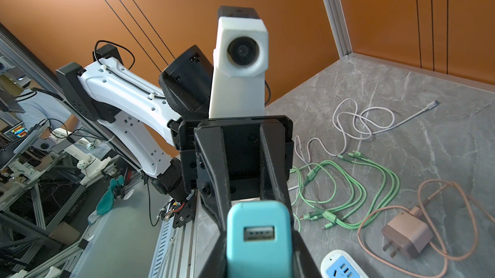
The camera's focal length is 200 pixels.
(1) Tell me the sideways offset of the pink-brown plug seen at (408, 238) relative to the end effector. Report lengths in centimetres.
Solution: 19.6 centimetres to the right.
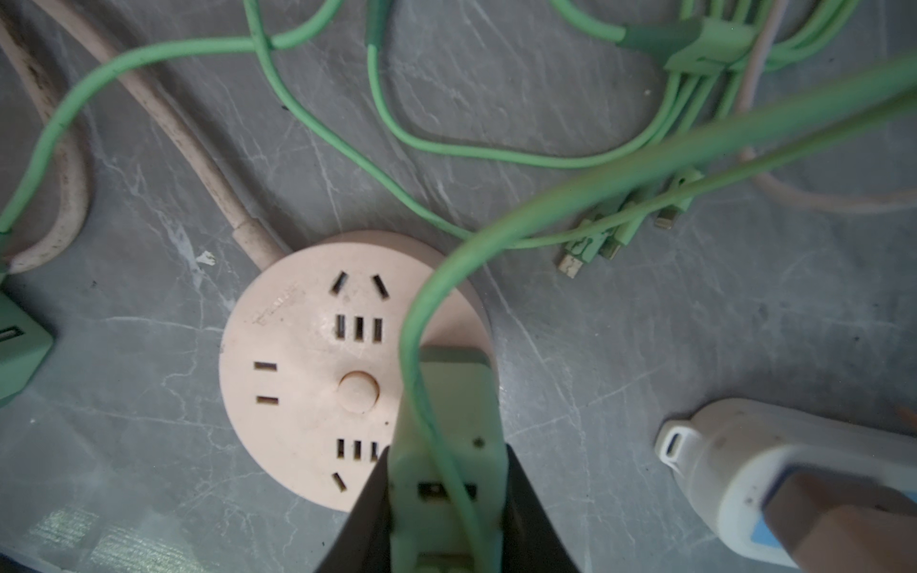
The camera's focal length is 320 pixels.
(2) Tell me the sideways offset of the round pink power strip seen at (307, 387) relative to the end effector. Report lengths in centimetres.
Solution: 5.1 centimetres to the left.
